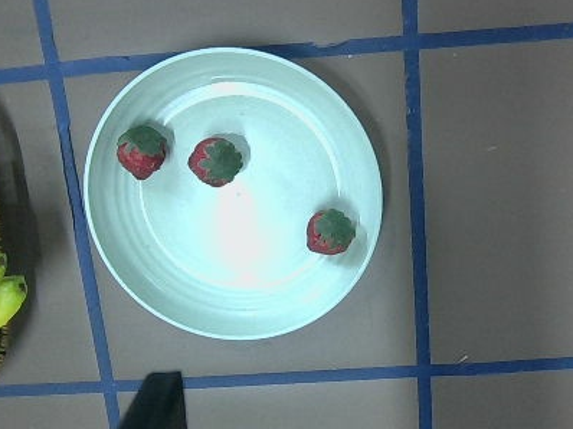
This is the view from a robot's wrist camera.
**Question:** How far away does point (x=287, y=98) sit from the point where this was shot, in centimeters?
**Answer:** 44.1 centimeters.

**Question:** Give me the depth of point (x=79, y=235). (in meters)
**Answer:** 0.492 meters.

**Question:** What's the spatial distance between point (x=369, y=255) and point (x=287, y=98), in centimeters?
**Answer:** 11.7 centimeters.

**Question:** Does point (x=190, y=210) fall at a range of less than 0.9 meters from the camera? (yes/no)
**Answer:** Yes.

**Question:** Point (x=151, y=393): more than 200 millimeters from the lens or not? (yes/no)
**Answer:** No.

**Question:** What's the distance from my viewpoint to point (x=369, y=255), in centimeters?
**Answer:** 44.7 centimeters.

